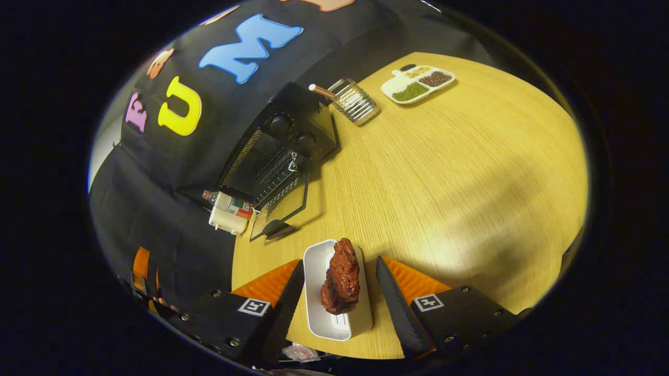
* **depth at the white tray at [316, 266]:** 200 mm
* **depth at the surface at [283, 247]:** 342 mm
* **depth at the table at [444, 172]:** 167 mm
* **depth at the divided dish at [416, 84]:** 244 mm
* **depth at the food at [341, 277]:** 110 mm
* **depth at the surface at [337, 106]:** 314 mm
